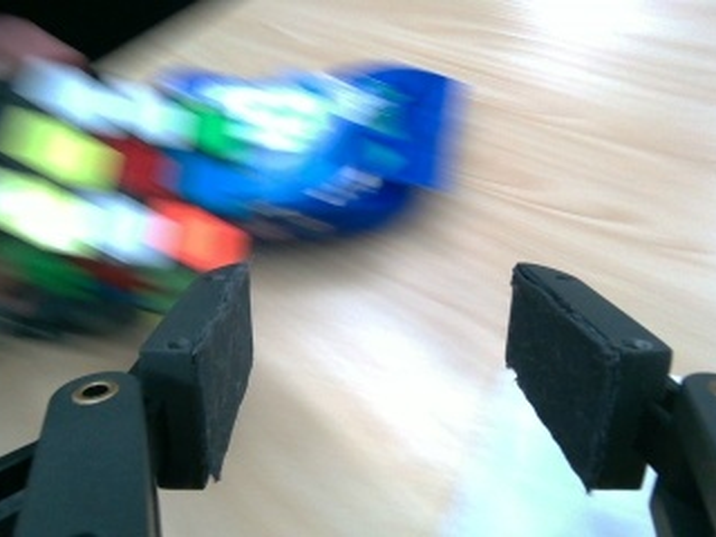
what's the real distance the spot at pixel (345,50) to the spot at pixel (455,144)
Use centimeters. About 16.3 centimeters apart.
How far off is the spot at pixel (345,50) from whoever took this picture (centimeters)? Looks like 41.5 centimeters.
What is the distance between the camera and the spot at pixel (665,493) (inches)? Maybe 2.7 inches.
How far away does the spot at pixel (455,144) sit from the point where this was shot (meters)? Roughly 0.316 meters.
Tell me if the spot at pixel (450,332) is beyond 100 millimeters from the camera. Yes
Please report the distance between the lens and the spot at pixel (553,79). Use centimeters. Roughly 33.8 centimeters from the viewpoint.
